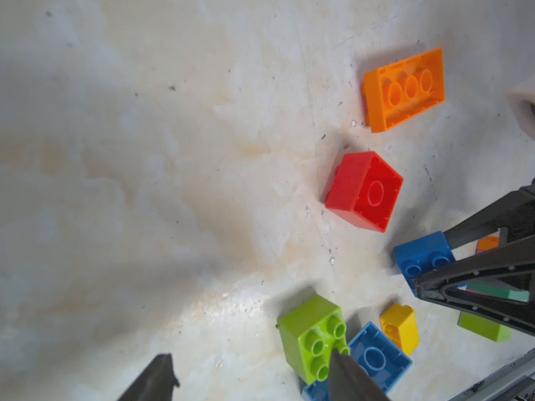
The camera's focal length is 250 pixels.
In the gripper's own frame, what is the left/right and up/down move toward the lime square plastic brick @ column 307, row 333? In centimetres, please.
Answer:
right by 3.2 centimetres and down by 2.2 centimetres
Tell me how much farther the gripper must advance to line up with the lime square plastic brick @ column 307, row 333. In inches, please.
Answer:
1.2 inches
